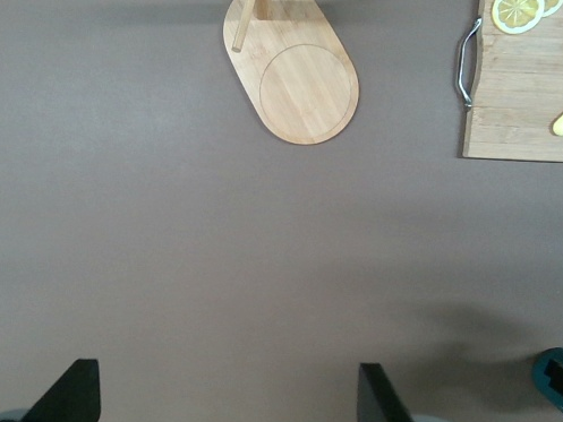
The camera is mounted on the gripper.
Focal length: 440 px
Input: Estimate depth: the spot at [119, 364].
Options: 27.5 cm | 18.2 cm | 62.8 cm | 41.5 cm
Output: 62.8 cm
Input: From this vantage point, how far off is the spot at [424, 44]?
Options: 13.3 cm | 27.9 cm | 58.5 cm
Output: 58.5 cm
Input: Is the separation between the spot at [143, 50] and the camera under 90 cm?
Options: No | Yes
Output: Yes
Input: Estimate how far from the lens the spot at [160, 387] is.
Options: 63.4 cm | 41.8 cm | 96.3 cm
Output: 63.4 cm
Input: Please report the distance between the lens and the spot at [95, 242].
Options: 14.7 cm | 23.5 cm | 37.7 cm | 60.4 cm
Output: 60.4 cm
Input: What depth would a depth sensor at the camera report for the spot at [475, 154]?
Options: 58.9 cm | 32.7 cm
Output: 58.9 cm
